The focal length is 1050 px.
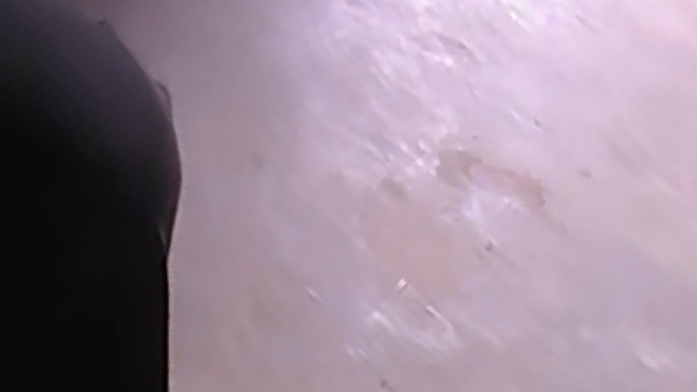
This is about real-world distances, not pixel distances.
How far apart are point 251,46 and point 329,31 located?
8.6 cm

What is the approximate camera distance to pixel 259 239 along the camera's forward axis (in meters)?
0.928

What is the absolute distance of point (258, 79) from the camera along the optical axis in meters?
1.073

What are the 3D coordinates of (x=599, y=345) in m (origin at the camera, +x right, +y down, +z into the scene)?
(0.207, 0.123, 0.871)

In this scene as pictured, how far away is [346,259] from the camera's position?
916 millimetres

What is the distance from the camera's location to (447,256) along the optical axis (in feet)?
3.040

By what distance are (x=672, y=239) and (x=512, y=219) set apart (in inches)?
6.14

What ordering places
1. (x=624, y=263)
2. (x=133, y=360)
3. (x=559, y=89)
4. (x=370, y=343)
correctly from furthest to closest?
(x=559, y=89) > (x=624, y=263) > (x=370, y=343) > (x=133, y=360)

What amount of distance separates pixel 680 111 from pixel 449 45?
24.8cm

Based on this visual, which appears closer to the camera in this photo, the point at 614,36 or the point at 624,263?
the point at 624,263

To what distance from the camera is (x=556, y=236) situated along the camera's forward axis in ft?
3.154

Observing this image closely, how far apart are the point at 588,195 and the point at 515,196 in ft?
0.267

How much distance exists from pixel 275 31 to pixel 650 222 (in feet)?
1.407

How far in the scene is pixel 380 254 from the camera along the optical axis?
3.011 feet

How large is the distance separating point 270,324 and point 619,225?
356 millimetres

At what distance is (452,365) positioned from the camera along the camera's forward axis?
0.840 metres

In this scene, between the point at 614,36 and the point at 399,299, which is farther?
the point at 614,36

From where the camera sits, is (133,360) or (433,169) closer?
(133,360)

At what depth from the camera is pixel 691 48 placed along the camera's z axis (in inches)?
46.41

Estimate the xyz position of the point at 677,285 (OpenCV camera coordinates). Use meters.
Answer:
(0.293, 0.080, 0.943)

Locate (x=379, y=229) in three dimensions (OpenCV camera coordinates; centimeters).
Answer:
(2.7, 3.0, 94.1)

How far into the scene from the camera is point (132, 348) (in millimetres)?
424

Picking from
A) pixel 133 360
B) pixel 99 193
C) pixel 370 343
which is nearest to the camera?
pixel 99 193
